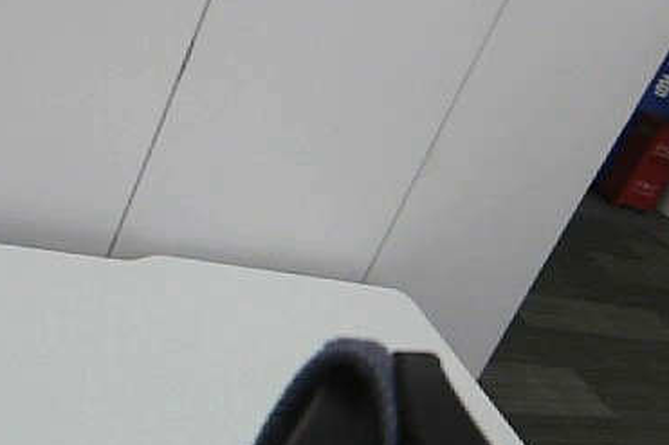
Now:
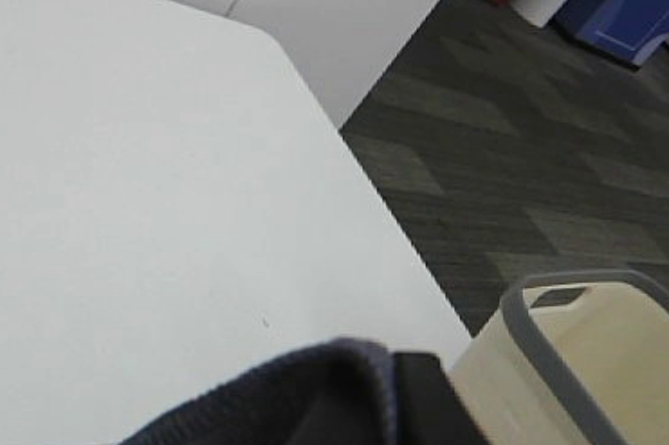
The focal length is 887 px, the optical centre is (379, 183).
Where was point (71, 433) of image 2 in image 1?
out of view
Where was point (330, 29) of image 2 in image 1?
[460, 278]
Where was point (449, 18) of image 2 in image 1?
[597, 233]
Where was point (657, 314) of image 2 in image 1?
out of view
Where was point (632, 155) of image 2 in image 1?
out of view
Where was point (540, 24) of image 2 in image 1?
out of view
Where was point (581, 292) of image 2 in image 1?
out of view
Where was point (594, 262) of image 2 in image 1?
out of view
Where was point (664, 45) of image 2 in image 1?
out of view
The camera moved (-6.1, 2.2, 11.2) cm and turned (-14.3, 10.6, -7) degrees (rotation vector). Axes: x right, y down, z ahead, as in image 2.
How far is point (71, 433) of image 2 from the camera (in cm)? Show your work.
Same point in image 1: out of view, so can't triangulate
Depth by eye ≈ 54.9 cm
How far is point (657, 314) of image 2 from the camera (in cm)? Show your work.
Same point in image 1: out of view, so can't triangulate
Depth by eye ≈ 72.9 cm
